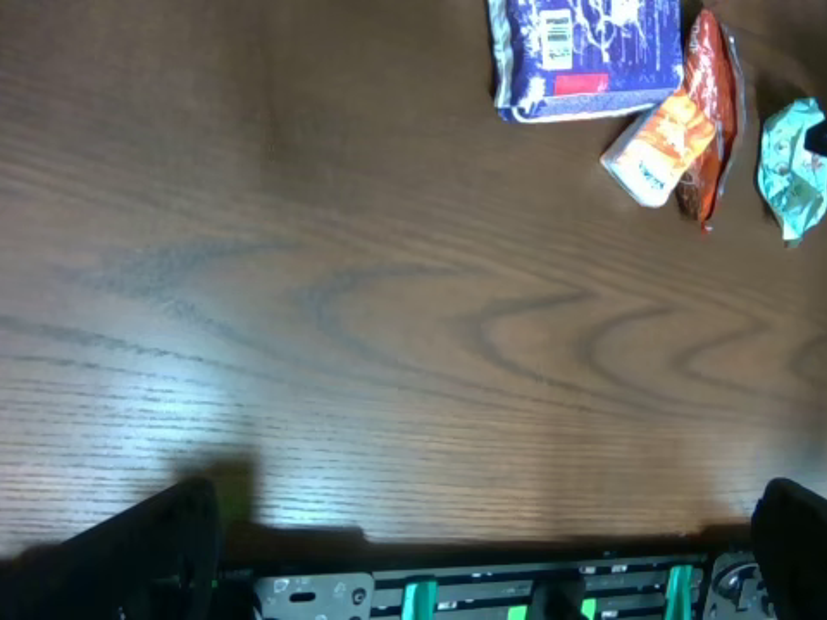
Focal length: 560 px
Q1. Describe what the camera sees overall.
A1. A brown wood-grain surface fills most of the view, with a purple packet, an orange-and-white item, a shiny reddish-brown packet and a crumpled light teal item near the upper right. Along the bottom edge is part of a gripper, with black parts at both corners and metal and green pieces between them.

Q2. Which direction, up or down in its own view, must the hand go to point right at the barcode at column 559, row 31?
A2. Up from the camera's view.

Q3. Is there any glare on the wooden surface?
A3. Yes, there is a bright, bluish-white reflection on the left side of the surface.

